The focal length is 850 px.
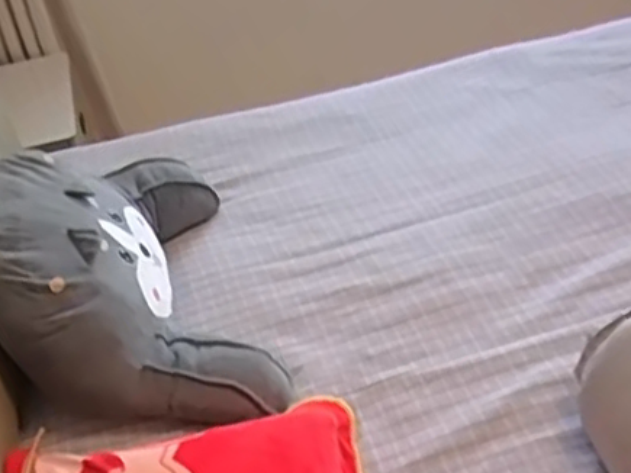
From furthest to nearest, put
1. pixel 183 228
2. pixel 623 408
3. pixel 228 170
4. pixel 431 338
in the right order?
pixel 228 170 > pixel 183 228 > pixel 431 338 > pixel 623 408

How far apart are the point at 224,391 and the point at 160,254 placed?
12.53 inches

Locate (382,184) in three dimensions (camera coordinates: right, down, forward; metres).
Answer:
(0.129, -0.099, 1.645)

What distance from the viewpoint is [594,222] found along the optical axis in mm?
1467

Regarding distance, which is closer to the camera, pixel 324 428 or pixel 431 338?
pixel 324 428

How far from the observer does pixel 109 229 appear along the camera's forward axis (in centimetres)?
132.8

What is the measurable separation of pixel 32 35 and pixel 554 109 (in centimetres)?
142.5

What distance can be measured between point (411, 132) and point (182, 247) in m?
0.558

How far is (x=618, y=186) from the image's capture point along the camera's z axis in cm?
151.6

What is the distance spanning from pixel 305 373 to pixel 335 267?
0.231 metres

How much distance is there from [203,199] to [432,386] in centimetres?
61.0

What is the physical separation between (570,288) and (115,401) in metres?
0.719

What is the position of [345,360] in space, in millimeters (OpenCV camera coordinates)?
(46, 189, 1295)

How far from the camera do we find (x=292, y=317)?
4.527 ft

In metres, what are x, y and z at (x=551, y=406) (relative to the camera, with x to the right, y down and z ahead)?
(0.326, 0.235, 1.170)

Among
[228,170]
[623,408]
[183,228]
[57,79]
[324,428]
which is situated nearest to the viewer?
[623,408]

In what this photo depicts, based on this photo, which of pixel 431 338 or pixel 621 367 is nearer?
pixel 621 367

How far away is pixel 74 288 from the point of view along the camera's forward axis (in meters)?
1.164

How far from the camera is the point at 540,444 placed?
111.9cm

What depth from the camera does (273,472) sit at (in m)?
1.023

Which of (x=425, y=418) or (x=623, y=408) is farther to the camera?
(x=425, y=418)

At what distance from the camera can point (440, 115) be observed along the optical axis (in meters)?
1.814

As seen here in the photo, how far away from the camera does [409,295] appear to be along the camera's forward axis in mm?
1375
